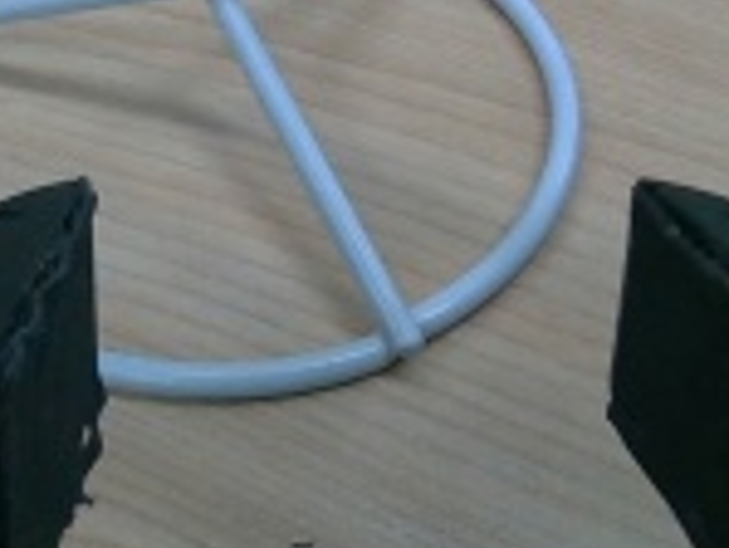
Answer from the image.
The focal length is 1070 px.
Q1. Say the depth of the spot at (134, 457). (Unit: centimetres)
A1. 16 cm

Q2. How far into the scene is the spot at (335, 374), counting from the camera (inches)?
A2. 7 in

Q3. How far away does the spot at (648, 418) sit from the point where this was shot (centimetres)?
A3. 10 cm

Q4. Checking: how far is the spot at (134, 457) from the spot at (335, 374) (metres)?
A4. 0.03 m

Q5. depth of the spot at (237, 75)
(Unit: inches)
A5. 8 in

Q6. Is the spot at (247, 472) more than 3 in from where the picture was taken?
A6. yes

